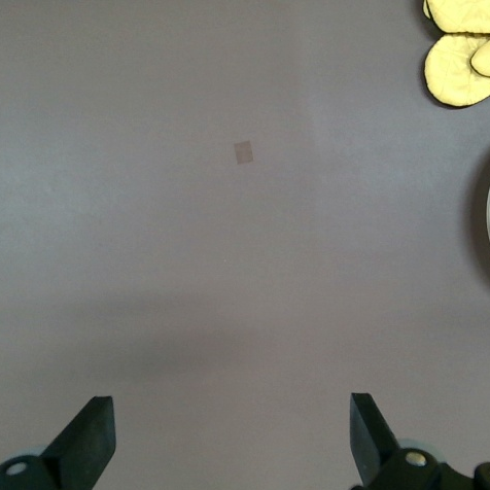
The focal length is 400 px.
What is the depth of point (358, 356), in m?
0.589
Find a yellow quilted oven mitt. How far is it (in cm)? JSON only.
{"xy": [456, 84], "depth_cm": 53.6}
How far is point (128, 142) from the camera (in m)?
0.578
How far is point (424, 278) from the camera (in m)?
0.575
